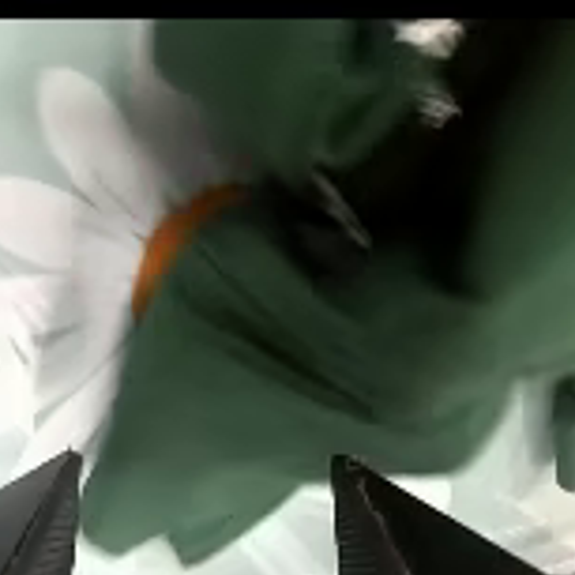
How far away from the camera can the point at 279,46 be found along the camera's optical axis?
0.529 ft

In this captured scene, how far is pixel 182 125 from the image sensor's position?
16.7cm

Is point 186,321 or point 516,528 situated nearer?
point 186,321

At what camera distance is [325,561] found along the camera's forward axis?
1.017 ft

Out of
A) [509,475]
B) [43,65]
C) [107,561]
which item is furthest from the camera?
[509,475]

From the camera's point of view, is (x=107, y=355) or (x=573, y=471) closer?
(x=107, y=355)

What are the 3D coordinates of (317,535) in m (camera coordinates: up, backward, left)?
(-0.082, -0.295, -0.010)

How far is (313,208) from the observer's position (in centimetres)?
18.9

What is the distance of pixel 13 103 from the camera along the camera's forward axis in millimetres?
142

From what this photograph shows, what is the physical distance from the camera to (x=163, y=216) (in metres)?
0.176

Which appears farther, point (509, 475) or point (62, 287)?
point (509, 475)

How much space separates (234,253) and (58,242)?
3.6 centimetres

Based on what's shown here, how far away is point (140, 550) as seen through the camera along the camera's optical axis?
0.232m

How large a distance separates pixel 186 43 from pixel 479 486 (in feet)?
0.877

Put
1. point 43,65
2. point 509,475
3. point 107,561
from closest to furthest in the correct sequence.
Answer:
1. point 43,65
2. point 107,561
3. point 509,475

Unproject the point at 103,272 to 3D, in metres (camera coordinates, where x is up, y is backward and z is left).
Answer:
(0.003, -0.172, 0.035)

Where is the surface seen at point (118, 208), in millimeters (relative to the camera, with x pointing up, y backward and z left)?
(15, -167, 31)

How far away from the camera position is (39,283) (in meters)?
0.162

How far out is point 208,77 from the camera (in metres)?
0.162

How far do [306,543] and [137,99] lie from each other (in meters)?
0.181

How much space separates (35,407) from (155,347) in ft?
0.091

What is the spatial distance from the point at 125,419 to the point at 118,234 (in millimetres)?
47
